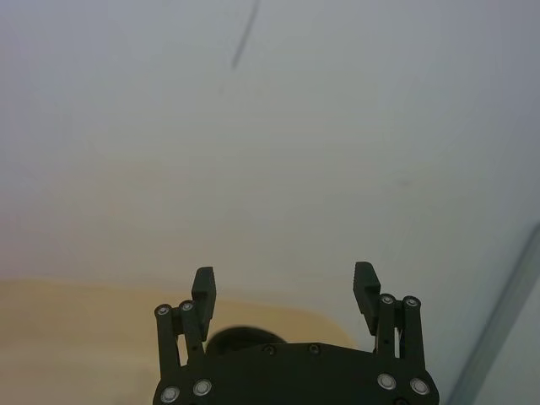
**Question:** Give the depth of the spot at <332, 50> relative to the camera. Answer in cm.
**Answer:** About 31.0 cm

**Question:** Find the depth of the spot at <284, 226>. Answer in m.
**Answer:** About 0.372 m

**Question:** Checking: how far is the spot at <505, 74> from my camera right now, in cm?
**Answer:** About 32.6 cm

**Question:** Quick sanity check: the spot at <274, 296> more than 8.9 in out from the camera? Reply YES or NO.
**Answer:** YES

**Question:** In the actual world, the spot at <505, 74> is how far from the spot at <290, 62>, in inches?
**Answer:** About 8.5 in

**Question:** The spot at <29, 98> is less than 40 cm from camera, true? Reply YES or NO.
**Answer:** YES

